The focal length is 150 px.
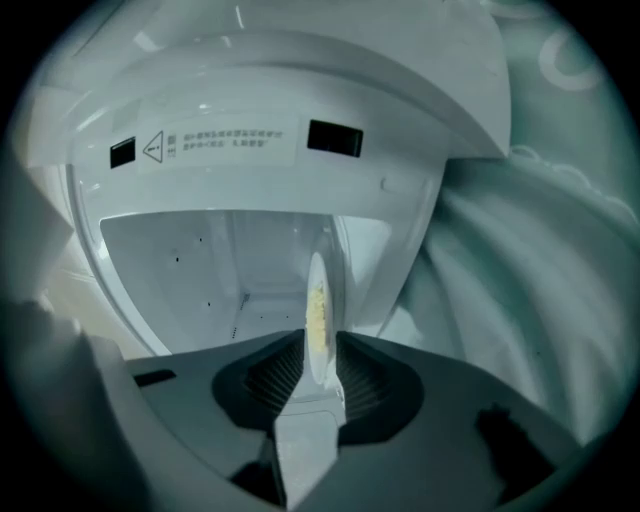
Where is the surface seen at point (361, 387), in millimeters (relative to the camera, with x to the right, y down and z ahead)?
(23, 77, 70)

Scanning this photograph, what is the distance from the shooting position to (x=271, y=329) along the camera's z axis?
0.319m

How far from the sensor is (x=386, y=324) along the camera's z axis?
0.418 feet

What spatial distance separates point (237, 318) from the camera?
0.327 m

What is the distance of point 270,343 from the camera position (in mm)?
75

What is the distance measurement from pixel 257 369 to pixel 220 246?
0.313m

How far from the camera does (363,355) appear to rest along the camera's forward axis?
2.72 inches

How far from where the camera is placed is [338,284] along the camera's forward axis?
0.494 feet

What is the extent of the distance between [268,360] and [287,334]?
0.031 metres

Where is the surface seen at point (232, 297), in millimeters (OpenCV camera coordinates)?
(-230, 109, 350)

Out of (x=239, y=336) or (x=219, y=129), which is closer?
(x=219, y=129)

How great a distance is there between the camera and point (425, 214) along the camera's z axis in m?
0.065

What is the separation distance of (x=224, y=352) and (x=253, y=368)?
1.6 cm

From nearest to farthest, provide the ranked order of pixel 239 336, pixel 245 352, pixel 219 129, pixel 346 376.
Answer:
1. pixel 219 129
2. pixel 245 352
3. pixel 346 376
4. pixel 239 336

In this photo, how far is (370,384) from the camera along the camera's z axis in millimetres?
63

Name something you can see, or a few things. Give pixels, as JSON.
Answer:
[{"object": "plate", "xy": [318, 301]}]

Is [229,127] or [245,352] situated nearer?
[229,127]

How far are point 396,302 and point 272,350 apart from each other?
10.1 centimetres
